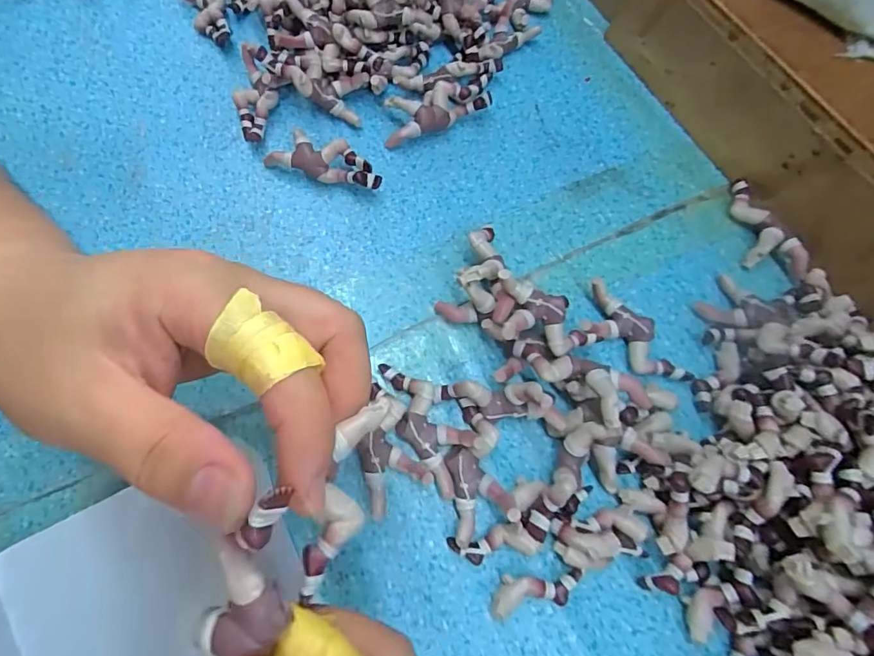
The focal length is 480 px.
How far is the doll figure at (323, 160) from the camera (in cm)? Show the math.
Edge pixels: (264, 156), (382, 180)
Real span ≈ 6.5 cm
Span in pixels = √((382 - 264)² + (180 - 156)²) = 120 px
Depth = focal length · real span / span in pixels = 480 · 6.5 / 120 = 26.0 cm
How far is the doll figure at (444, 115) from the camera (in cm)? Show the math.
Edge pixels: (387, 138), (489, 105)
Real span ≈ 6.1 cm
Span in pixels = √((489 - 387)² + (138 - 105)²) = 107 px
Depth = focal length · real span / span in pixels = 480 · 6.1 / 107 = 27.4 cm
